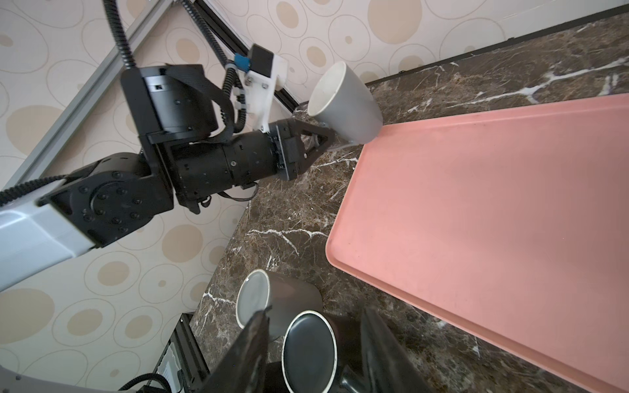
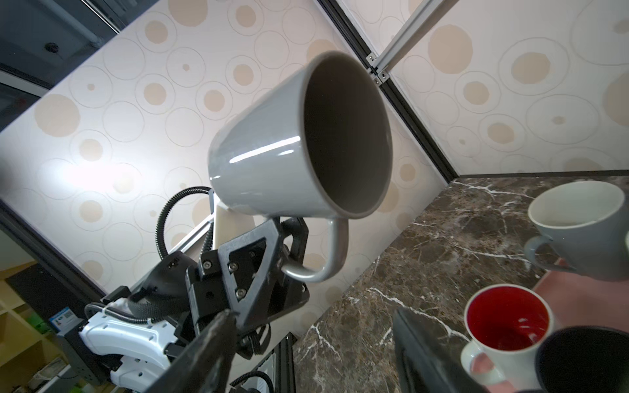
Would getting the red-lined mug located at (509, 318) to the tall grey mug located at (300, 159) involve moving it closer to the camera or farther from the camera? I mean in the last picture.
closer
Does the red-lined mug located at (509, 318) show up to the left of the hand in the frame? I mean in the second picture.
No
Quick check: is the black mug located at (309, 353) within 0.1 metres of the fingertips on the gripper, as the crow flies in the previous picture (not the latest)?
No
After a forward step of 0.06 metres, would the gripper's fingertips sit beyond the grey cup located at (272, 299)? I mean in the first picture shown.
No
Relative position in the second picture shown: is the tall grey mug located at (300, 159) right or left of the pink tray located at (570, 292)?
left
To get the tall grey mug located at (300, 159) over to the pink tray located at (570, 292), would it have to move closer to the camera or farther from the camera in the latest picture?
farther
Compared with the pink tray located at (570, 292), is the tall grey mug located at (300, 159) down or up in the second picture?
up
